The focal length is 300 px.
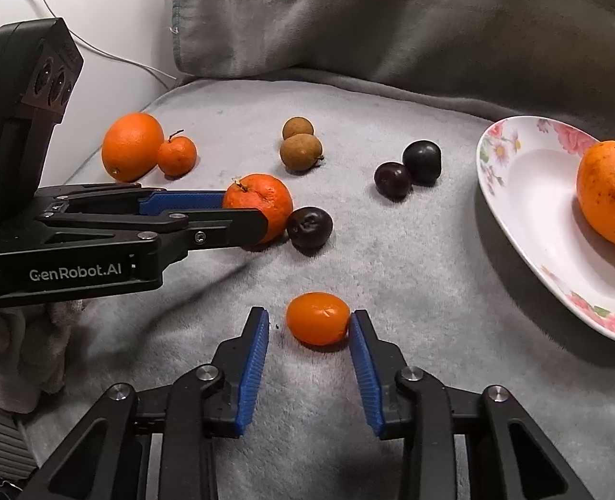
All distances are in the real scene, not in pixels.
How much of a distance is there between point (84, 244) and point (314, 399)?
0.103 metres

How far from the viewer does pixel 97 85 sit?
0.947 feet

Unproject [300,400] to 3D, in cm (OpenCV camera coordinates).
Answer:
(-0.3, 6.3, 11.2)

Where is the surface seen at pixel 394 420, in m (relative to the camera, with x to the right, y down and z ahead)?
(0.022, 0.044, 0.065)

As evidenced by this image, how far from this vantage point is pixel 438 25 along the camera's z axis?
0.179 metres

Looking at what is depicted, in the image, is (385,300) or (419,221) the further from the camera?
(419,221)

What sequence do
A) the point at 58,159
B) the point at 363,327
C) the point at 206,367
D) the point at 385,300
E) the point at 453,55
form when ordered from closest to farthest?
the point at 206,367
the point at 363,327
the point at 385,300
the point at 453,55
the point at 58,159

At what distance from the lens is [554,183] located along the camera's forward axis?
0.493ft

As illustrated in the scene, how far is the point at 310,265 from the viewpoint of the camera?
15.6cm

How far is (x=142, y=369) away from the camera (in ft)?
0.423

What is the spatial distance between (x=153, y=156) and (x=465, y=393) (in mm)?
292

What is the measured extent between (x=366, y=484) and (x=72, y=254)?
0.424 ft

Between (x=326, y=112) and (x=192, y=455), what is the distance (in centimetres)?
26.7

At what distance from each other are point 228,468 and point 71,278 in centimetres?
9.6

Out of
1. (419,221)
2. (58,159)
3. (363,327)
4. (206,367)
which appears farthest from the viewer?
(58,159)

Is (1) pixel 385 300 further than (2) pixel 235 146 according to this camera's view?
No

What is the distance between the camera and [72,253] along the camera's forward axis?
6.7 centimetres

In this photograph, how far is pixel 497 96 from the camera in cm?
19.9

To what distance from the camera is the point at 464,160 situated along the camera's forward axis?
0.183 metres

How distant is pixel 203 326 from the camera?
14.2 cm

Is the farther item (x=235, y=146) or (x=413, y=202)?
(x=235, y=146)

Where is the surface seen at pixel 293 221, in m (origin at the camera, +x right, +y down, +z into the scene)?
(-0.008, -0.015, 0.156)

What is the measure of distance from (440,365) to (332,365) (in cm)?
4.7
